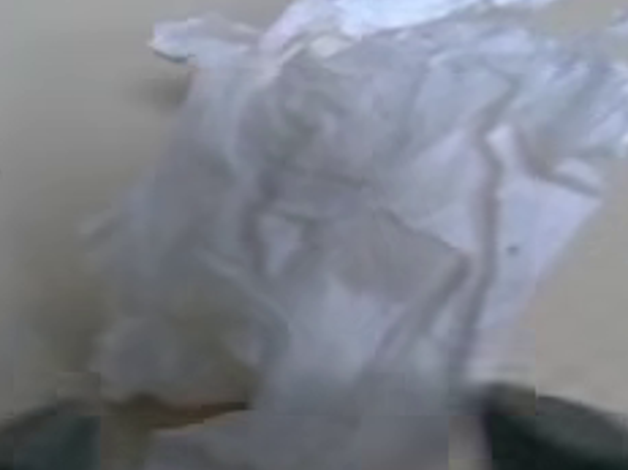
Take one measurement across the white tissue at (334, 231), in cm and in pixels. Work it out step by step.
True size ≈ 4.2 cm
Opposite edges: (152, 171), (530, 295)
Size in pixels = √((530 - 152)² + (295 - 171)²) = 398 px
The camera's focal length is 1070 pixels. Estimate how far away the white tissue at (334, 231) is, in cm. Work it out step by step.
Distance = focal length · true size / size in pixels = 1070 · 4.2 / 398 = 11.3 cm
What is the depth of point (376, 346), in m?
0.106
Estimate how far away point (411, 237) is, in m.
0.106
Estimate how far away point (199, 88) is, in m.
0.117
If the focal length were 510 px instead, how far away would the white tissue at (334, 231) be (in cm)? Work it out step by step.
Distance = focal length · true size / size in pixels = 510 · 4.2 / 398 = 5.4 cm
